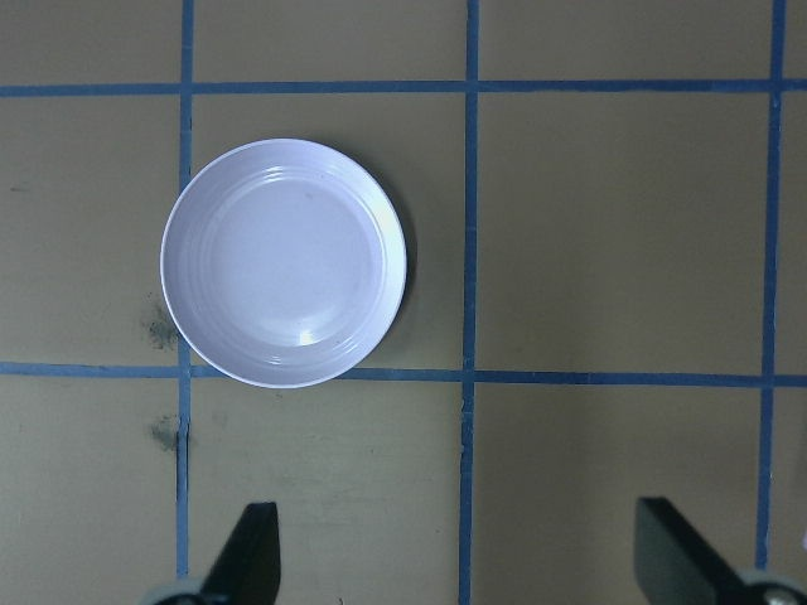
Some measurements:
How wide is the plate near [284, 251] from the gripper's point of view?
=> Around 193mm across.
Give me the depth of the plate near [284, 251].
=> It's roughly 480mm from the lens.
